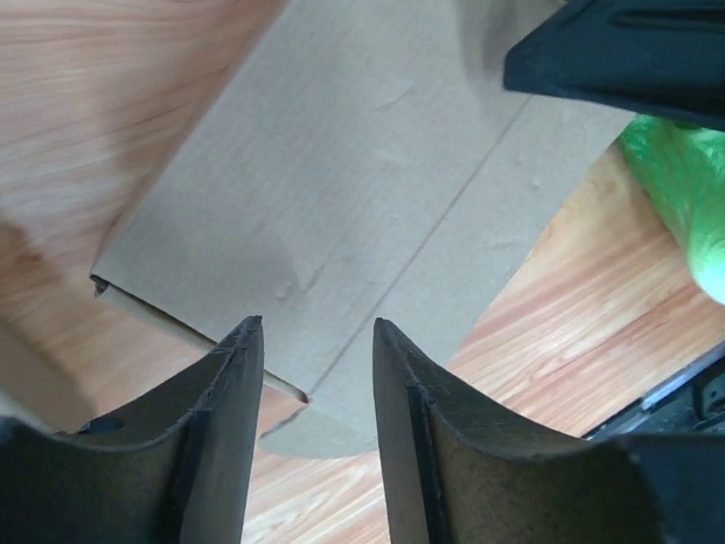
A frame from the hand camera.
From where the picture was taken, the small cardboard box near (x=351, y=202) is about 176 mm away.
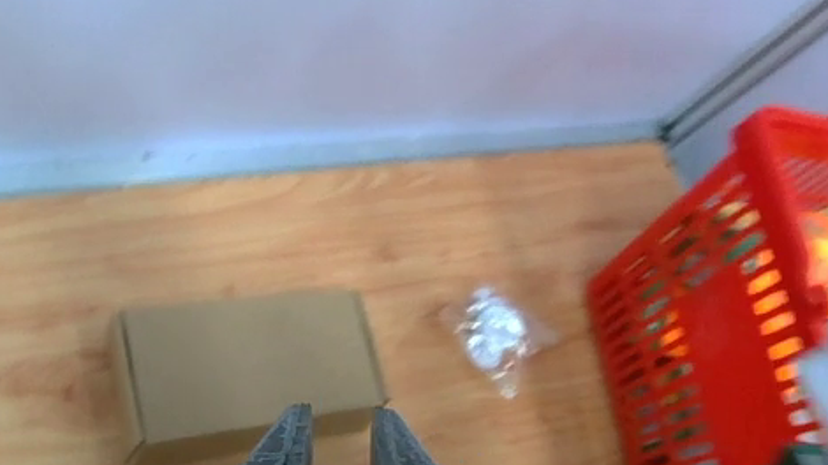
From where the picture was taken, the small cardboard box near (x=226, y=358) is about 518 mm away.
